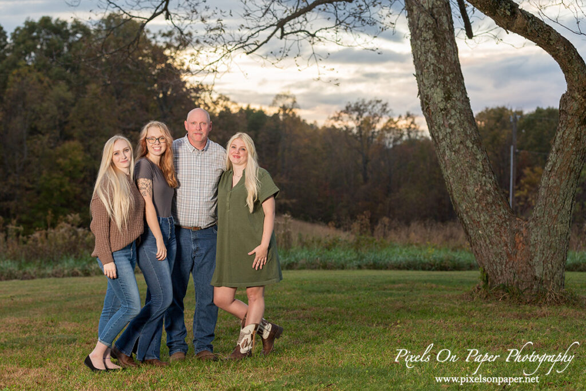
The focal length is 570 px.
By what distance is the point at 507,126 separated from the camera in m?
44.6

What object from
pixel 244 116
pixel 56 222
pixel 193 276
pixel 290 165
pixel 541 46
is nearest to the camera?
pixel 193 276

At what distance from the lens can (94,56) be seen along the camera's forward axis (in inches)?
1190

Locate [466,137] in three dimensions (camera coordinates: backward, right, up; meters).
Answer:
(-7.74, 2.34, 0.79)

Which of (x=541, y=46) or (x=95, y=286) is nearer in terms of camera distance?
(x=541, y=46)

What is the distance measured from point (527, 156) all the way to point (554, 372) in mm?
42980

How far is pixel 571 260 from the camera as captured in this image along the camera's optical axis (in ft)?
46.0

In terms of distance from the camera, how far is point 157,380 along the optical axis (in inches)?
171

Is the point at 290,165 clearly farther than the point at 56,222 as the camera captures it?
Yes

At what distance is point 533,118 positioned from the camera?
45.2m

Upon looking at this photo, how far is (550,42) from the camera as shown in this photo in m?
6.96

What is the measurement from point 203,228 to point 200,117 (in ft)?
3.19

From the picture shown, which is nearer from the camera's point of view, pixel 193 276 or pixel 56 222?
pixel 193 276

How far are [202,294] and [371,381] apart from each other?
168 cm

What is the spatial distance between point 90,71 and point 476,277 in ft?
90.7

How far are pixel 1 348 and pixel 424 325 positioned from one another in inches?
174

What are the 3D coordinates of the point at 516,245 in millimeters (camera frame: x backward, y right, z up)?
(-7570, 2950, -665)

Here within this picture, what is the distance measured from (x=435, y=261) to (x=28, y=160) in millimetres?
30014

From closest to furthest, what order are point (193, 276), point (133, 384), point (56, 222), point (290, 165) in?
point (133, 384), point (193, 276), point (56, 222), point (290, 165)

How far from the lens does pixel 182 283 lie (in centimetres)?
506

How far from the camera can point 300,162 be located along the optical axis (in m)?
50.9

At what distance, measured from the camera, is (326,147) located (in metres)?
53.1

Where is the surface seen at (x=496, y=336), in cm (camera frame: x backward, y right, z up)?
(-568, 201, -140)
